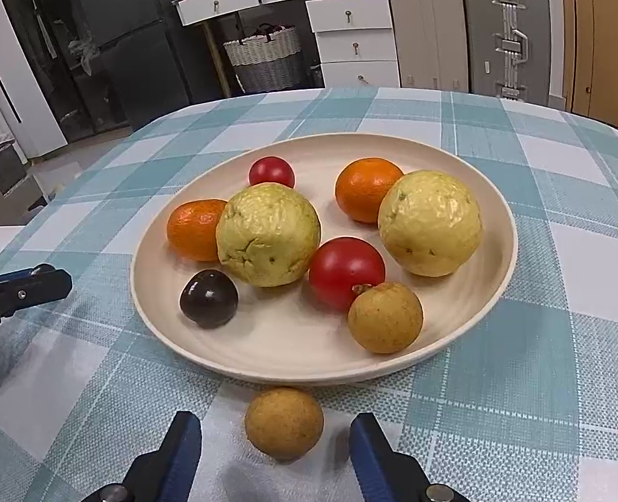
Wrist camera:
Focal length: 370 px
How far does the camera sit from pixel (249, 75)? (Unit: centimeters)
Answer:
183.0
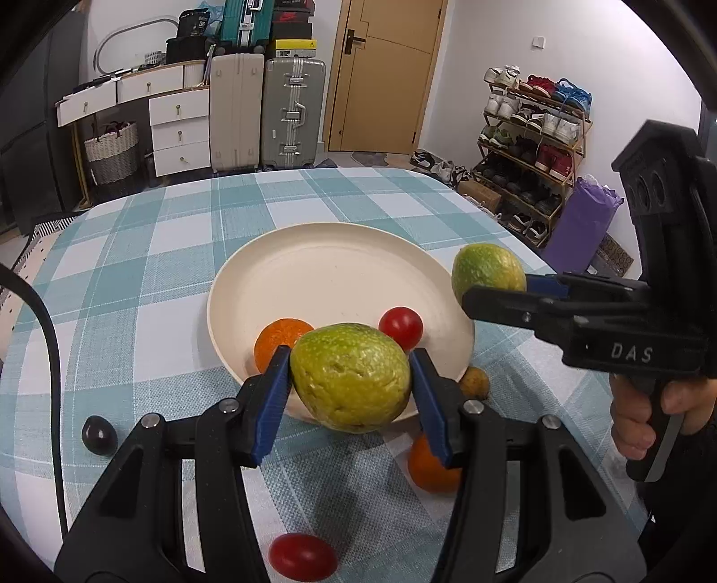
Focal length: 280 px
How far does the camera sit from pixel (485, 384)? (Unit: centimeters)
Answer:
17.5
